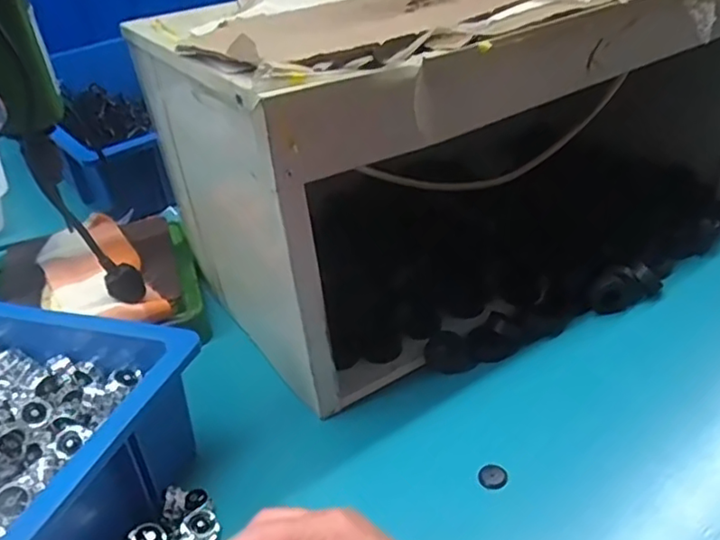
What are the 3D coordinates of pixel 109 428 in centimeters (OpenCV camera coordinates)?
(-16.3, 10.4, 40.6)

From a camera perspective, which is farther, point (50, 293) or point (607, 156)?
point (607, 156)

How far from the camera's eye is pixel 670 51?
2.073 feet

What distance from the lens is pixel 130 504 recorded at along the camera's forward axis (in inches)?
16.78

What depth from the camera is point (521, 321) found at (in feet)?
1.96

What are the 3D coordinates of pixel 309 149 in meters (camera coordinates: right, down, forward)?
(-0.033, -0.078, 0.412)

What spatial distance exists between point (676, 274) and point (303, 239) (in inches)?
17.60

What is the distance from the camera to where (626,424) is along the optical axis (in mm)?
489

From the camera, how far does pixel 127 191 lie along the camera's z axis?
0.91 meters

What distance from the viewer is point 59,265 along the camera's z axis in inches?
25.89

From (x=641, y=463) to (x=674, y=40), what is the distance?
16.46 inches

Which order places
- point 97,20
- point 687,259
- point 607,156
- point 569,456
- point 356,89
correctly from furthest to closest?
point 607,156 → point 687,259 → point 97,20 → point 569,456 → point 356,89

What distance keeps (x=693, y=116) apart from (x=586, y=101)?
5.08 inches

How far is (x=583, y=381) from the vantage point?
53.3cm

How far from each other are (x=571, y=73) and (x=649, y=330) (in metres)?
0.25

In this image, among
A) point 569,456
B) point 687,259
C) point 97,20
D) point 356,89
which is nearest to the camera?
point 356,89

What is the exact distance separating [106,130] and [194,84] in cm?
68.9

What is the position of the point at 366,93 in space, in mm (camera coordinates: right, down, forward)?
(5, -117, 421)

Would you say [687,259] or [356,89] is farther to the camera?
[687,259]

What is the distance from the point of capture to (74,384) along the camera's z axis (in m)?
0.50

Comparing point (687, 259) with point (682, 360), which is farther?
point (687, 259)

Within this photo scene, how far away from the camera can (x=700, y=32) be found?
62.5 centimetres

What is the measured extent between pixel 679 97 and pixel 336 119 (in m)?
0.52
